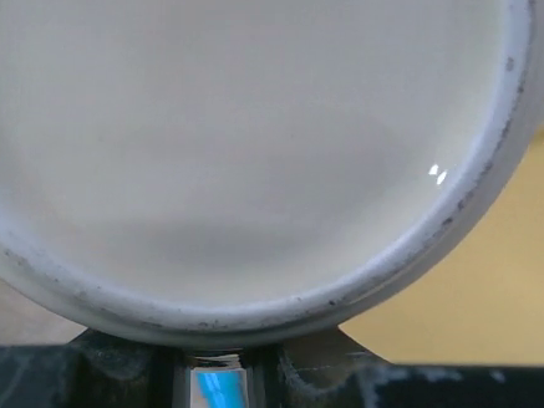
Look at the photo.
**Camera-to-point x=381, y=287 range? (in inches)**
3.1 inches

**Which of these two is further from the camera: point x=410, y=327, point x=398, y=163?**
Point x=410, y=327

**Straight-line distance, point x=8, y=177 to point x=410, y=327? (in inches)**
13.9 inches

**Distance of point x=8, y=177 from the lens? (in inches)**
2.7 inches

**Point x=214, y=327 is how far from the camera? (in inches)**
2.9 inches

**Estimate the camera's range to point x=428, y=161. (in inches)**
2.9 inches

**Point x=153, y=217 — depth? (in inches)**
2.8 inches

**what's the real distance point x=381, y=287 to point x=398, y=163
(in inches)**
0.7 inches

